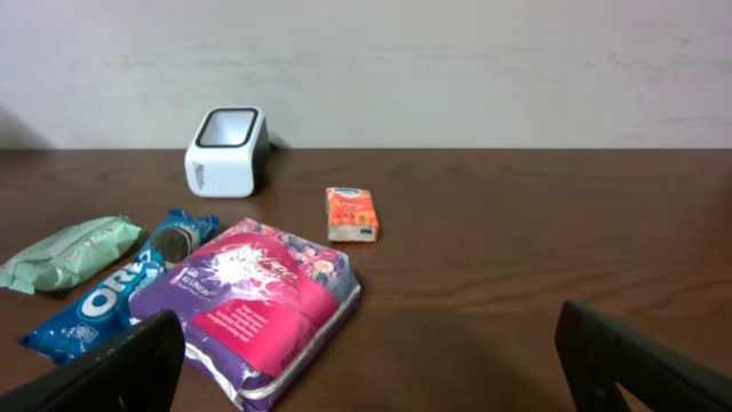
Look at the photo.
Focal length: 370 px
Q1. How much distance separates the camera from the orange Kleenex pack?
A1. The orange Kleenex pack sits about 38.6 centimetres away.

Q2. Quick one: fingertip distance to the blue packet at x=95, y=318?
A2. That's about 27.7 centimetres.

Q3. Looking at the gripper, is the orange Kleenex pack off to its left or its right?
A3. Left, judging by the image.

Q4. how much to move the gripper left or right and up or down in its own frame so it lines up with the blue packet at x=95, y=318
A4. Go 20.2 centimetres to the left and 12.2 centimetres down.

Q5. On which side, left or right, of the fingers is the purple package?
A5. Left for the purple package.

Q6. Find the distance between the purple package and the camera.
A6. The purple package sits about 25.5 centimetres away.

